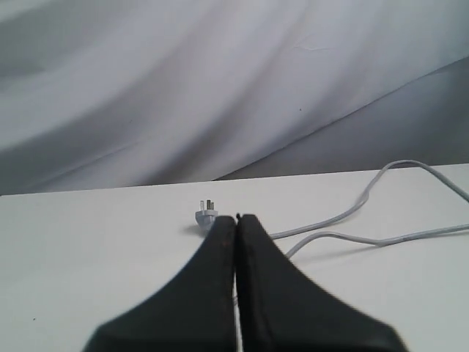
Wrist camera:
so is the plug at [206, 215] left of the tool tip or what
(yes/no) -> Yes
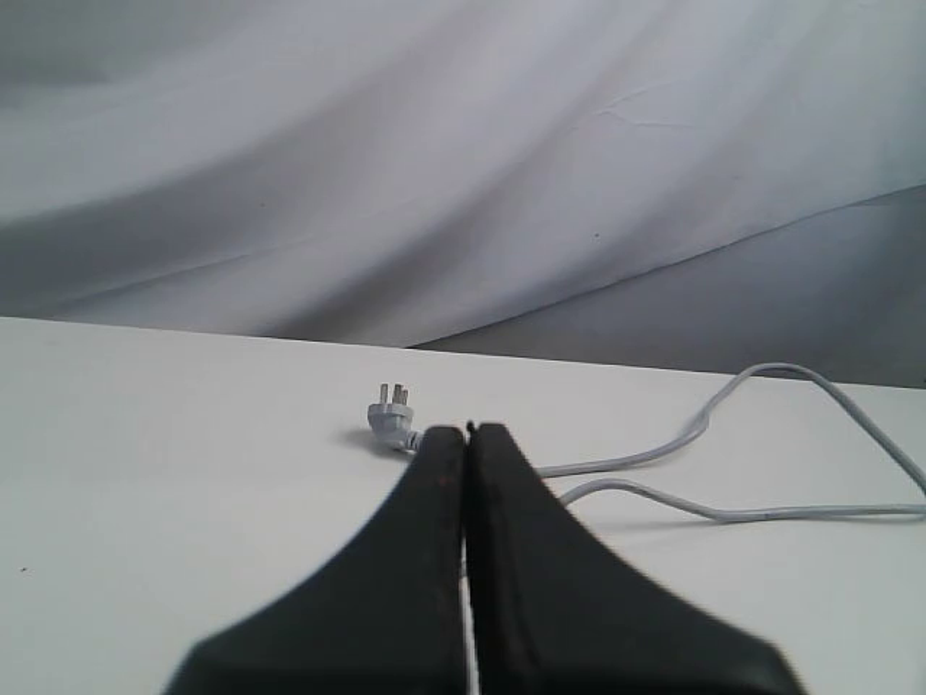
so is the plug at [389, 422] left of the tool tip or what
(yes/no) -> Yes
